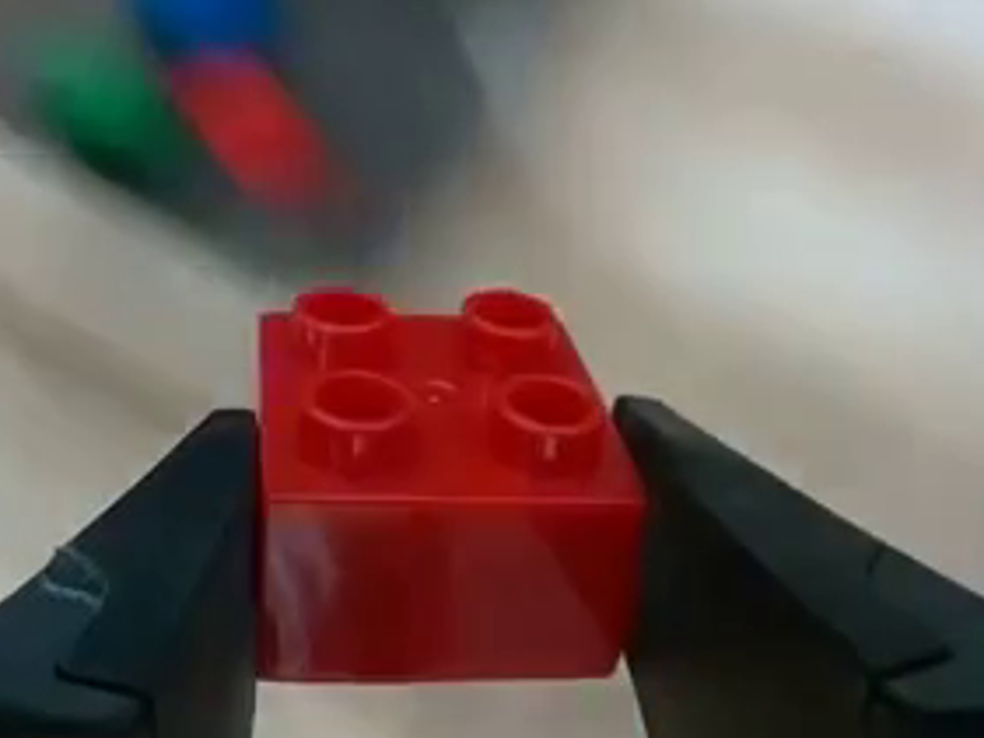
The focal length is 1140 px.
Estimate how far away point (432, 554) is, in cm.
8.9
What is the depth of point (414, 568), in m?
0.090
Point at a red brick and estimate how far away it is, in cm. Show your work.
Position in the image: (446, 491)
Edge pixels: (264, 486), (635, 486)
Size in the image = 635 - 264 = 371 px
Actual size ~ 3.0 cm
Depth = focal length * actual size / size in the image = 1140 * 3.0 / 371 = 9.2 cm
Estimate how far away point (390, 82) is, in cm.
36.4
